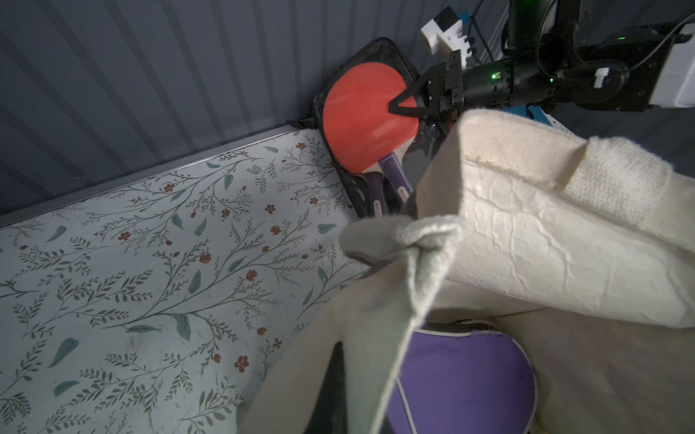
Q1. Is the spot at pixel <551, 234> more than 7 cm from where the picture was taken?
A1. yes

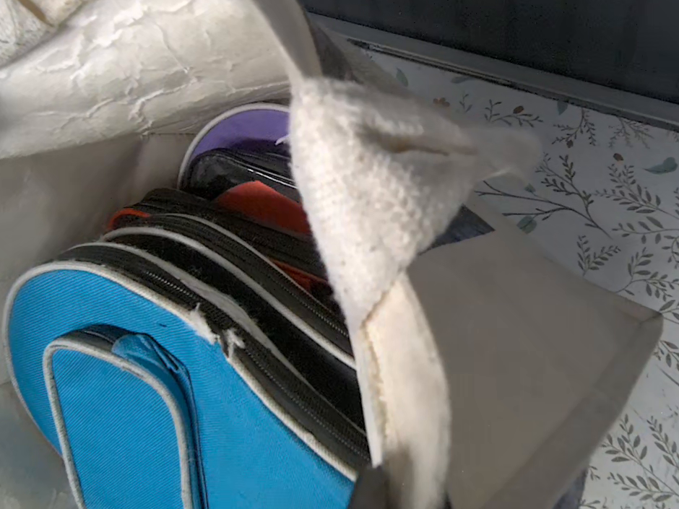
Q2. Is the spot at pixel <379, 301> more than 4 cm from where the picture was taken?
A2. yes

